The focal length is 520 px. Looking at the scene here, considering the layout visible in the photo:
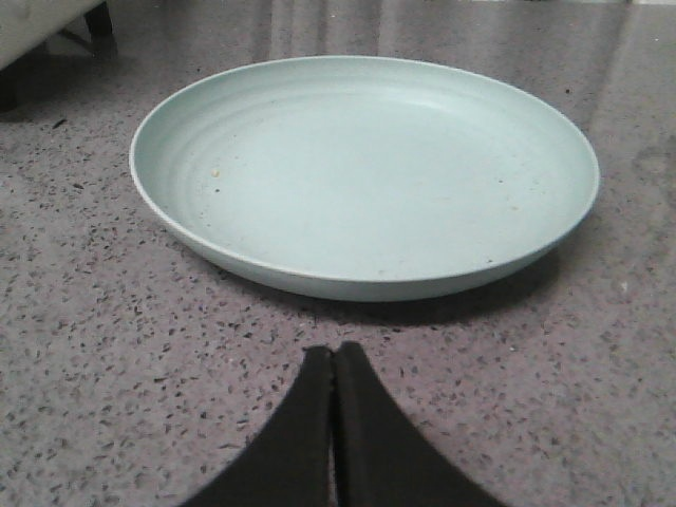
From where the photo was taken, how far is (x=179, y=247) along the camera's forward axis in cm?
21.1

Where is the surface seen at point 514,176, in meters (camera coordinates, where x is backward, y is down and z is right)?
(-0.256, -0.031, 0.088)

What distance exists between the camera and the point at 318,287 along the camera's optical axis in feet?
0.551

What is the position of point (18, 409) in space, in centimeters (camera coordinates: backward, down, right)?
(-15.1, 4.8, -9.1)

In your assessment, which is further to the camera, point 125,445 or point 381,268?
point 381,268

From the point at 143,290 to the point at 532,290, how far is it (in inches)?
5.72

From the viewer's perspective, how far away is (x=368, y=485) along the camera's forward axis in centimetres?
6.3

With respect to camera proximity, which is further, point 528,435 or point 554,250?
point 554,250

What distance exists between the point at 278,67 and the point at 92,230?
5.74 inches

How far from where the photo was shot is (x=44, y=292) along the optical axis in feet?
0.618

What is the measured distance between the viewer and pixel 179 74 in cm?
36.1

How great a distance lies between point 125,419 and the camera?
5.89 inches

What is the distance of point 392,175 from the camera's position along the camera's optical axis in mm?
255

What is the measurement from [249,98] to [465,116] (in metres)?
0.123

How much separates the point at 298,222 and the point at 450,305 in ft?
0.241

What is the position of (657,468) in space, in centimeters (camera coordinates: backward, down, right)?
(-14.3, 6.2, 8.8)

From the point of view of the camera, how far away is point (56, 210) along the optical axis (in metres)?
0.228

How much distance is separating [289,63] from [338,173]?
91 millimetres

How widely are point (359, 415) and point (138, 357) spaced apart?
0.109 meters

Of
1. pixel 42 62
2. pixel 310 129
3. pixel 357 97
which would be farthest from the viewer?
pixel 42 62

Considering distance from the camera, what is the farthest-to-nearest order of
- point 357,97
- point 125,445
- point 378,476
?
point 357,97
point 125,445
point 378,476

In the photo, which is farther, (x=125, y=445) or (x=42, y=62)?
(x=42, y=62)

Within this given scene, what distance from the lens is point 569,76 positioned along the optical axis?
0.388m
